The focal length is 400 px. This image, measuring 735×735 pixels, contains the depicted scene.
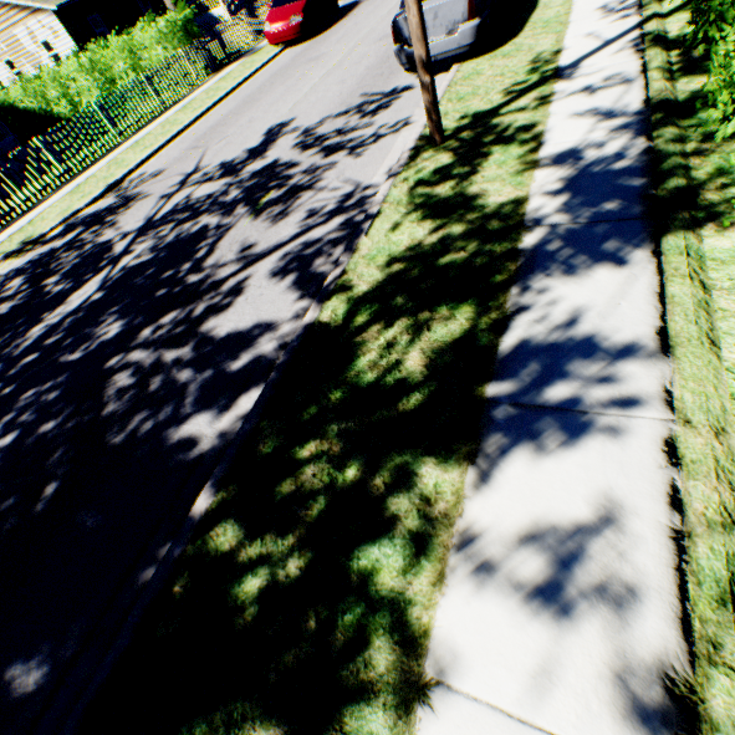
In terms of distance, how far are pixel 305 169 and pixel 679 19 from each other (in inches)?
262

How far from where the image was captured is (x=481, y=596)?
2221mm

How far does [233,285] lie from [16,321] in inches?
180

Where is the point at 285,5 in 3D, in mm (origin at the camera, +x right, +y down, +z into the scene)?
(-3241, -14368, 16050)

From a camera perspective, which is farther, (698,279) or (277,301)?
(277,301)

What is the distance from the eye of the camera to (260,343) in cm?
455

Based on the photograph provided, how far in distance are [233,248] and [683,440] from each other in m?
6.09

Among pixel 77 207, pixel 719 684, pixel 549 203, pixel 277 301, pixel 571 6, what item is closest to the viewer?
pixel 719 684

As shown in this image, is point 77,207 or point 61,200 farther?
point 61,200

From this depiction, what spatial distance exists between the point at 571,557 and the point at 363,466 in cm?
145

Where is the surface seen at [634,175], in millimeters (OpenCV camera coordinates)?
(2812, -2011, 4135)

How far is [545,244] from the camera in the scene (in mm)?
3909

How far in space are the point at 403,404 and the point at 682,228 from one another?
293 centimetres

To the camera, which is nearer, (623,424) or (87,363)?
(623,424)

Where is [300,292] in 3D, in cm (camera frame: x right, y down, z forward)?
(-82, -92, 495)

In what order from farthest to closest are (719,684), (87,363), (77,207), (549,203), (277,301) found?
1. (77,207)
2. (87,363)
3. (277,301)
4. (549,203)
5. (719,684)

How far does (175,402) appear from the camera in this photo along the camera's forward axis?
436 centimetres

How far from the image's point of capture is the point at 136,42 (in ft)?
58.0

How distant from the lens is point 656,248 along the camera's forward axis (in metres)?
3.42

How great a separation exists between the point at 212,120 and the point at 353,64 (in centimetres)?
468

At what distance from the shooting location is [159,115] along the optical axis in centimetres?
1538

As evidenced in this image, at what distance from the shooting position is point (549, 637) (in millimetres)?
2011

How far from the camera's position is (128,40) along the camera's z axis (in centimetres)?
1703
